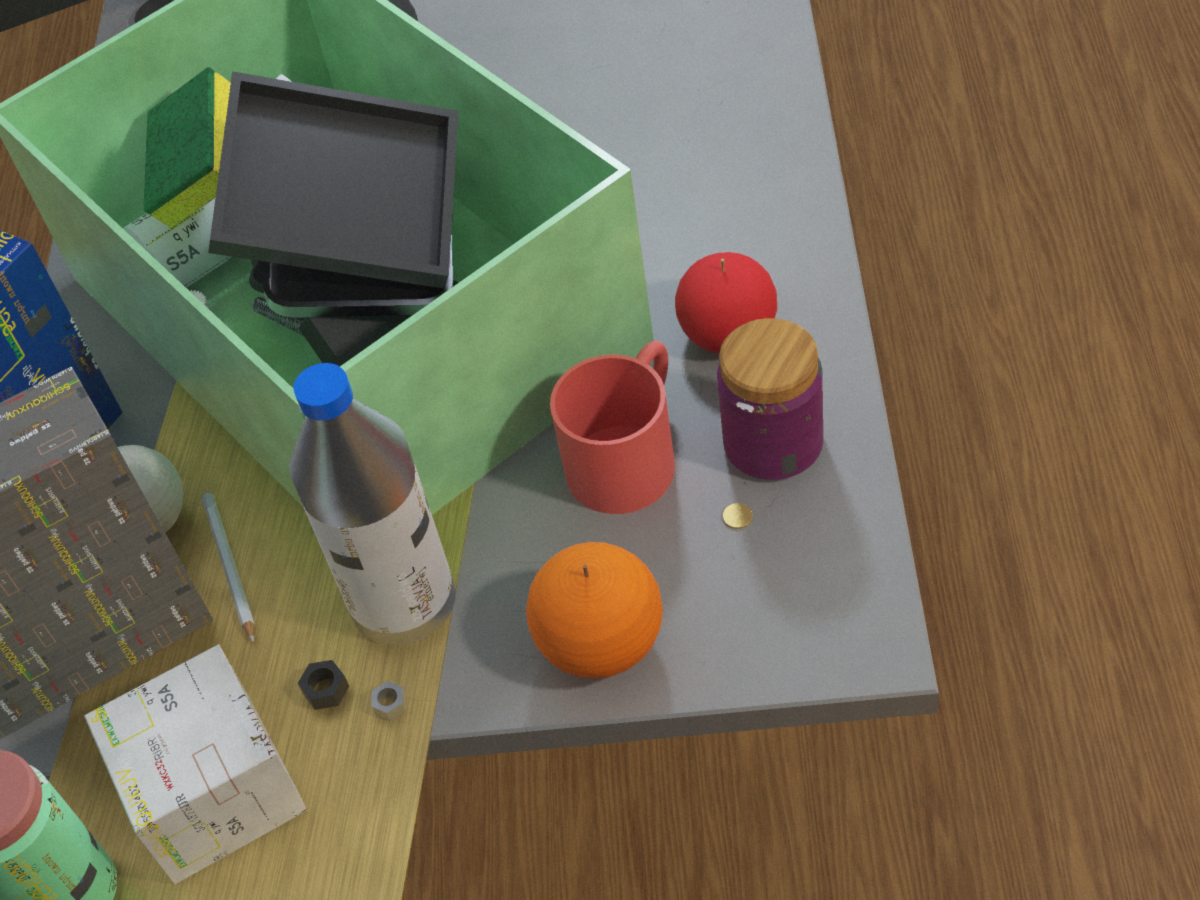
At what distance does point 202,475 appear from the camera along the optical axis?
1181 mm

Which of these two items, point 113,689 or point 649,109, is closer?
point 113,689

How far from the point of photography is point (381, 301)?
3.583 ft

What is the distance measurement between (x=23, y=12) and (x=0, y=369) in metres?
0.408

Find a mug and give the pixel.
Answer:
[615, 413]

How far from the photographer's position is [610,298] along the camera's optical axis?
113.6 centimetres

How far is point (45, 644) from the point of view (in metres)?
1.034

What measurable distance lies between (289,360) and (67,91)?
0.803 ft

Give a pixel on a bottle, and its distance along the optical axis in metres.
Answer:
[369,512], 0.968 metres

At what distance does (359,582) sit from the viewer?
102.3 centimetres

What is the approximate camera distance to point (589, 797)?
1817mm

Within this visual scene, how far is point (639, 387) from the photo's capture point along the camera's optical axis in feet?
3.680

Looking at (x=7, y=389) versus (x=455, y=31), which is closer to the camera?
(x=7, y=389)

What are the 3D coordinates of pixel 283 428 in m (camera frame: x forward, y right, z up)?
(1.054, -0.196, 0.013)

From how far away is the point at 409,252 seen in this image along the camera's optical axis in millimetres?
1105

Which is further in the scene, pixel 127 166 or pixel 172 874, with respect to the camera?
pixel 127 166

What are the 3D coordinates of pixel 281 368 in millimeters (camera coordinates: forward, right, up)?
(1230, -230, 59)

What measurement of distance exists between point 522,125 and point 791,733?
0.905 metres

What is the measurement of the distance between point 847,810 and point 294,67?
0.945 m
